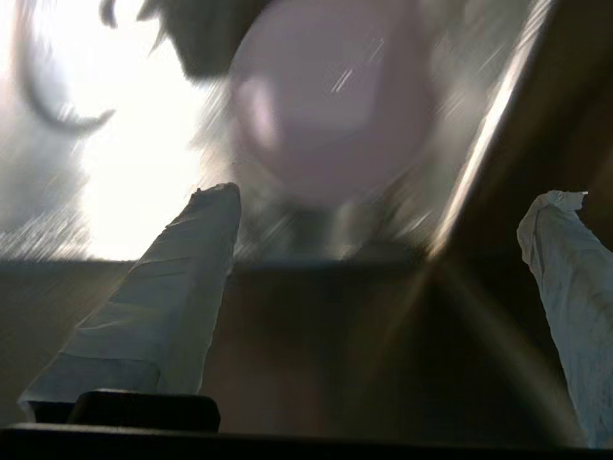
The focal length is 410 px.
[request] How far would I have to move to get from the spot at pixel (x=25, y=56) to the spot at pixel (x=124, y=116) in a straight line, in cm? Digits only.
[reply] 5.0
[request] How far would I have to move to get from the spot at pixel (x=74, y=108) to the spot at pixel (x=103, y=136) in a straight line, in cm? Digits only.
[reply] 1.9
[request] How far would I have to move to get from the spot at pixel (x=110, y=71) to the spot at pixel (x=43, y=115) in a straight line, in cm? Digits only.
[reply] 4.2
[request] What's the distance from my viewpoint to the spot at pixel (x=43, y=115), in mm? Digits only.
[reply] 230
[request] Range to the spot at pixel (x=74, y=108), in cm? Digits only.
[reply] 23.1
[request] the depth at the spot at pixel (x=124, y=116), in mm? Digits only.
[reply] 243
